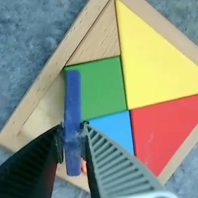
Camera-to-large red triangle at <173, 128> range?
17.2 centimetres
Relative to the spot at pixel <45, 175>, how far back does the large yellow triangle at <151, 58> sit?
6.0 centimetres
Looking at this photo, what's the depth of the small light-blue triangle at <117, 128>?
16.0 centimetres
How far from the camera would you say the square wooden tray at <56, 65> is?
14.3 centimetres
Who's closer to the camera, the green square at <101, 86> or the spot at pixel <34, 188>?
the spot at pixel <34, 188>
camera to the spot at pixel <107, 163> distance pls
9.8 centimetres
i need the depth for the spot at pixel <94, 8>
14.0 centimetres
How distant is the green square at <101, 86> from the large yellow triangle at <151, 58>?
3.7 centimetres
